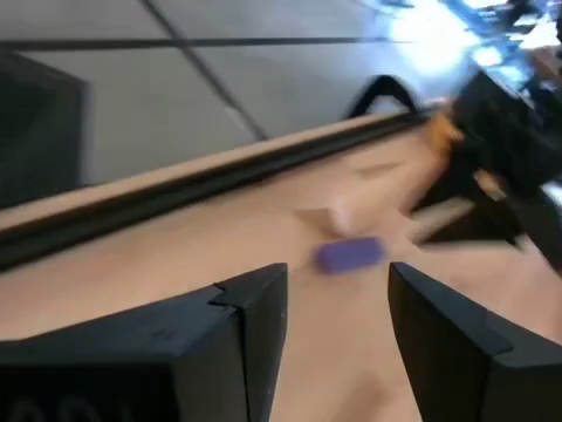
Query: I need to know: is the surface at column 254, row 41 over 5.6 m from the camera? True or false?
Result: False
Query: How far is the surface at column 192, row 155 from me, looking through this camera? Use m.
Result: I'd say 1.563 m.
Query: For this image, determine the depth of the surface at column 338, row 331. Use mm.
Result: Looks like 313 mm.
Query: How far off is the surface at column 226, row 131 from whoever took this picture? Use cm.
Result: It's 173.8 cm away.
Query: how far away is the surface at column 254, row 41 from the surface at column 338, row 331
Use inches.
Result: 93.4 in
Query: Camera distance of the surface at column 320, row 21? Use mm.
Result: Maybe 3034 mm.
